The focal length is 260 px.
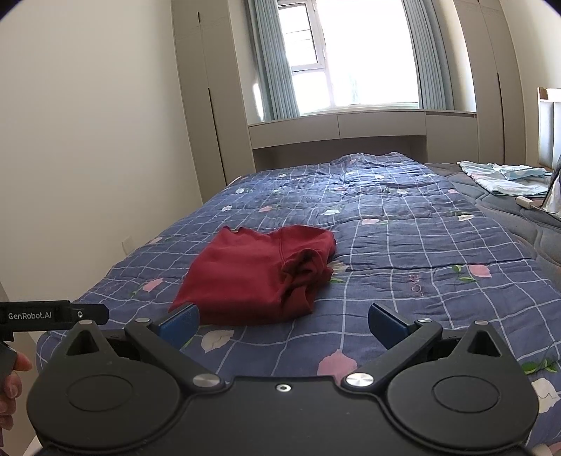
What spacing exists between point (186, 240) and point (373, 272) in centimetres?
49.4

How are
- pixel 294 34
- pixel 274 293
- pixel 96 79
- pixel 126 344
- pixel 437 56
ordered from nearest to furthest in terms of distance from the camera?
pixel 126 344
pixel 274 293
pixel 96 79
pixel 437 56
pixel 294 34

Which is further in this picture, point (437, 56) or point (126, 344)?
point (437, 56)

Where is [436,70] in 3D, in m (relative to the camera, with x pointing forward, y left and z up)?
(1.697, -1.374, 1.558)

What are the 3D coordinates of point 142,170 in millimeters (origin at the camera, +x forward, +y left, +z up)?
(1526, 956, 482)

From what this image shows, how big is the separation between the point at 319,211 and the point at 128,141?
4.589 feet

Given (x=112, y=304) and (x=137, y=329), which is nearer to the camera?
(x=137, y=329)

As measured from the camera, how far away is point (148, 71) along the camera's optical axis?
4.726ft

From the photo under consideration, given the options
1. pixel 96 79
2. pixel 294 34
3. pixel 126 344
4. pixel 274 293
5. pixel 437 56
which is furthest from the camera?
pixel 294 34

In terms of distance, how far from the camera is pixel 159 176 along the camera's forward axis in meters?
1.698

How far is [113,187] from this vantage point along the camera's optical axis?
1297 mm

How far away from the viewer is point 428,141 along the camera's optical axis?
5.440ft

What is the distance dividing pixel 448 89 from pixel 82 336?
106.93 inches

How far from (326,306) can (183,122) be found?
7.081 feet

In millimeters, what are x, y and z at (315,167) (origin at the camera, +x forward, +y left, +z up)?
(1431, -173, 421)

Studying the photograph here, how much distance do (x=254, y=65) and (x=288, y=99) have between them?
1.579ft

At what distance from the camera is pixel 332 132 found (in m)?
1.818

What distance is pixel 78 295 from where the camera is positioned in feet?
3.365

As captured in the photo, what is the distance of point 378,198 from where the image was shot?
736 millimetres

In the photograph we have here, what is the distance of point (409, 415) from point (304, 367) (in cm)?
23.1

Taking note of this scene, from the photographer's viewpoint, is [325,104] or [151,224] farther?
[325,104]

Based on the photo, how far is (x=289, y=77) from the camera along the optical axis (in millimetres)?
2039

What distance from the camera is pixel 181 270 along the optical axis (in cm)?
52.7
